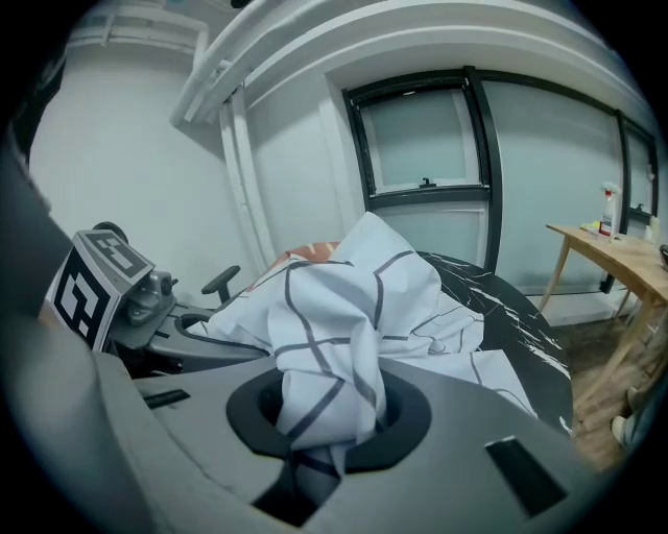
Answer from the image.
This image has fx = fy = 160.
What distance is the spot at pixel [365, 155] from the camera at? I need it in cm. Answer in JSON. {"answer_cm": 96.8}
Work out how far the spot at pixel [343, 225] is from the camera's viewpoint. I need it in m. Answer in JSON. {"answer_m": 0.978}
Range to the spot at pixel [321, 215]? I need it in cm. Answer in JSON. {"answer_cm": 101.9}
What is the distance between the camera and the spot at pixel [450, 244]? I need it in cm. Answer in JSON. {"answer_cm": 101.2}
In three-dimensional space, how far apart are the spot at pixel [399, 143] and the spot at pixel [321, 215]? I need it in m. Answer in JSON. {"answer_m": 0.751}
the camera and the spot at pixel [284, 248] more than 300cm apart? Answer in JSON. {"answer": false}
